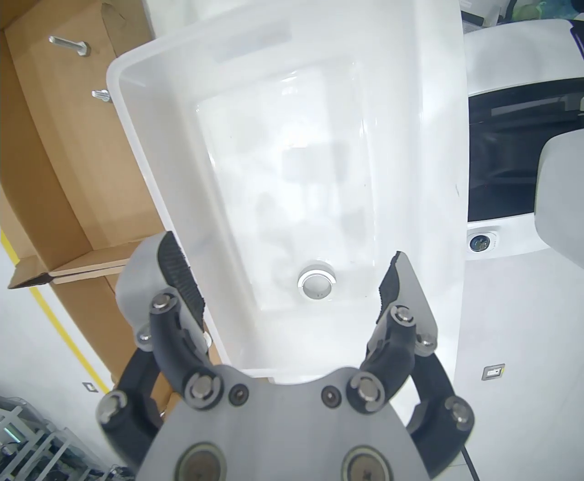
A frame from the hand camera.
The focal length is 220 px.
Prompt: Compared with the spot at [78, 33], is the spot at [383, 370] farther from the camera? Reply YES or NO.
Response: NO

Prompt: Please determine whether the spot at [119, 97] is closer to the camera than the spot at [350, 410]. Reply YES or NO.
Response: NO

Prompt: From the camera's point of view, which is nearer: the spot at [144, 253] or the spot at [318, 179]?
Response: The spot at [144, 253]

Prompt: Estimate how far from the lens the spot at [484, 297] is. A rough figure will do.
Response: 93 cm

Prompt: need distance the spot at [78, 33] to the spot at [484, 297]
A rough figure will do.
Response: 141 cm

